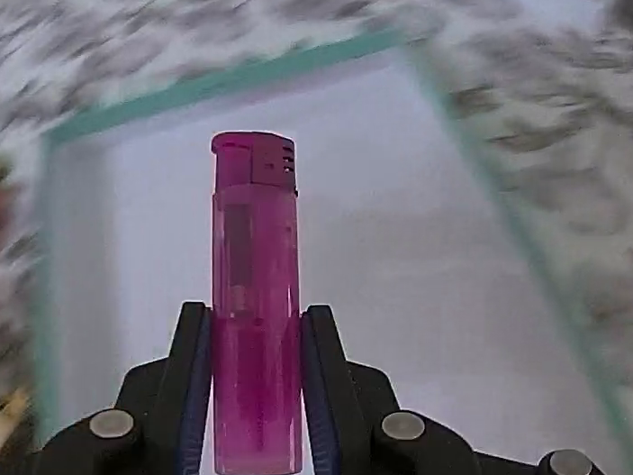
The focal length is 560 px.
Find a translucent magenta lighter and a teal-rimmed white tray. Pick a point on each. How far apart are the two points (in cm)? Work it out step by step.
Translucent magenta lighter: pixel (254, 306), depth ≈ 12.1 cm
Teal-rimmed white tray: pixel (204, 88), depth ≈ 34.4 cm
Gap across the image ≈ 8.8 cm
Depth gap = 34.4 - 12.1 = 22.3 cm
Total distance = sqrt(gap across the image^2 + depth gap^2) = sqrt(8.8^2 + 22.3^2) = 24.0 cm
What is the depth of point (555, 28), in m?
0.368
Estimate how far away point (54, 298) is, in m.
0.280
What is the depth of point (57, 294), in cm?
28.4
